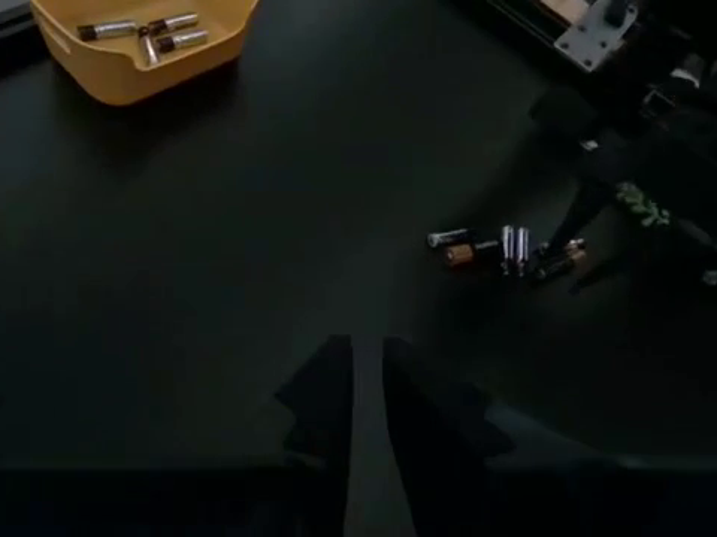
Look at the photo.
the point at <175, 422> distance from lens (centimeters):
26.1
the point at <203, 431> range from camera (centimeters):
26.4
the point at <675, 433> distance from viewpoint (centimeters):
37.0
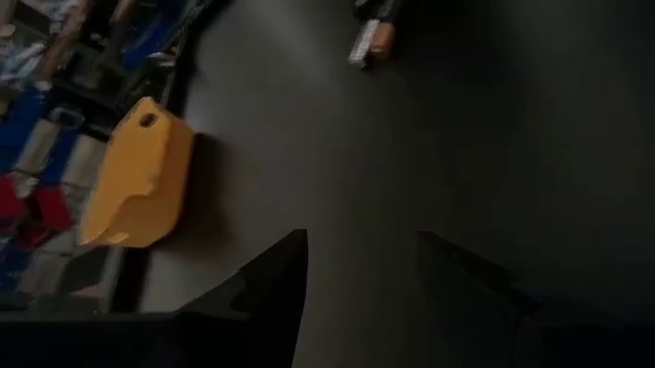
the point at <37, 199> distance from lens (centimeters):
301.7
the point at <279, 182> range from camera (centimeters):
24.5
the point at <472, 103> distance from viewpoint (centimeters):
16.2
